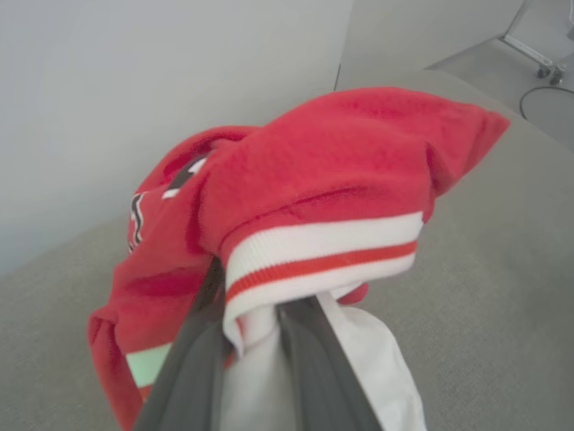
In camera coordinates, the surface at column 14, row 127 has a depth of thirty-six centimetres.
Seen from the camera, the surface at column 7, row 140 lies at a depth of thirty-six centimetres.
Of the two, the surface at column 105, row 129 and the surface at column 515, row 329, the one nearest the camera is the surface at column 515, row 329.
